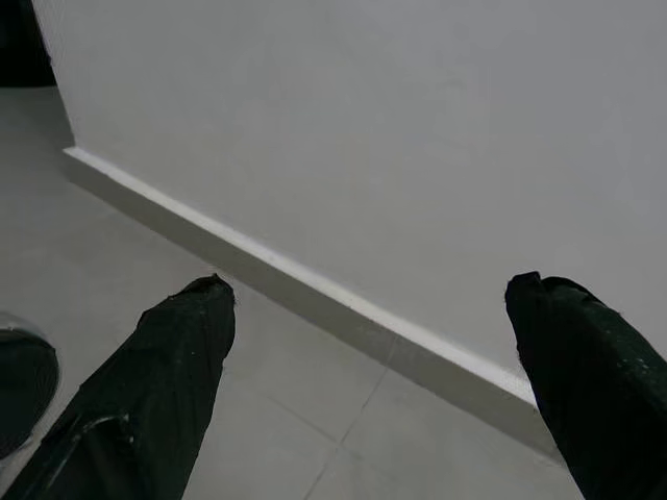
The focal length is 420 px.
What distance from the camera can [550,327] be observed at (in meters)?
0.083

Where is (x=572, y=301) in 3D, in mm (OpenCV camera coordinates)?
(45, 10, 80)

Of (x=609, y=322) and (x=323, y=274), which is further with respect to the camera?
(x=323, y=274)

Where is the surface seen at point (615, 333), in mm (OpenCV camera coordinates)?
(46, 14, 70)

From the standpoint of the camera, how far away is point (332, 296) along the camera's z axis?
0.664 meters

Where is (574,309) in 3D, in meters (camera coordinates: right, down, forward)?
(0.044, 0.012, 0.078)

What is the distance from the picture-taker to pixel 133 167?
0.793 metres

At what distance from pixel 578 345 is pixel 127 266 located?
80.6 centimetres

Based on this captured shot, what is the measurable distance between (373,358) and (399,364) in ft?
0.141

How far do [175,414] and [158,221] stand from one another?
792mm

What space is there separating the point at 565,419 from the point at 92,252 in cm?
85.2

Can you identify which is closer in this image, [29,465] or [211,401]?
[29,465]

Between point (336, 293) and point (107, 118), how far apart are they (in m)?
0.532

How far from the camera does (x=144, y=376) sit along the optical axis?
0.062 meters

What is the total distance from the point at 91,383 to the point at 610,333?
3.23 inches

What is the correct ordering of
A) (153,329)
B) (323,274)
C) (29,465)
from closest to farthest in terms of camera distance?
(29,465), (153,329), (323,274)

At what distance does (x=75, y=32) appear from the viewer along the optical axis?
0.738 m

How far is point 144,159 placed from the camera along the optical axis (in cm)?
77.1

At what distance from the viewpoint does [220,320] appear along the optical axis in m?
0.092

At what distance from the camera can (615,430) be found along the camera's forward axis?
6.6 centimetres

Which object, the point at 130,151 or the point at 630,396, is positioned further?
the point at 130,151

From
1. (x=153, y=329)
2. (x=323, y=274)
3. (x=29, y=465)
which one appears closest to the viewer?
(x=29, y=465)

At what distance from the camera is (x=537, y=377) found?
8.8cm
